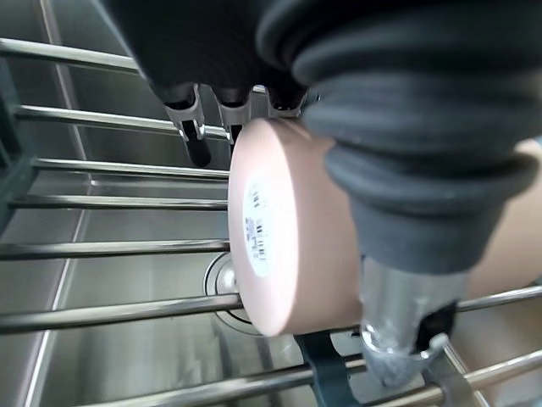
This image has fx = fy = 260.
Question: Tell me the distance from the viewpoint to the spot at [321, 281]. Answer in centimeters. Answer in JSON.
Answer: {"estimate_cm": 7.2}

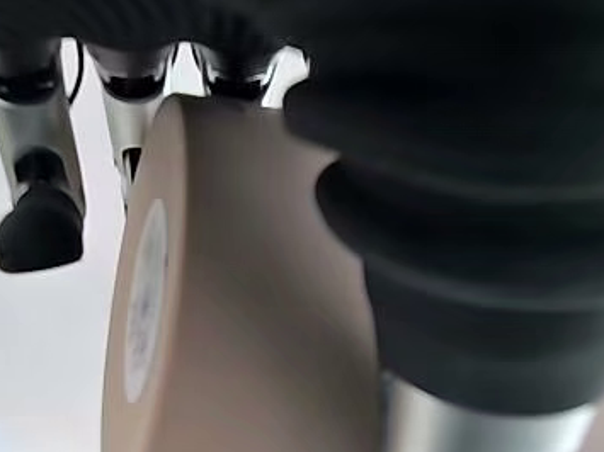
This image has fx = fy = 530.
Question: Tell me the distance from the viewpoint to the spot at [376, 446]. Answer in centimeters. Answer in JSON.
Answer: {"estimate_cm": 8.6}

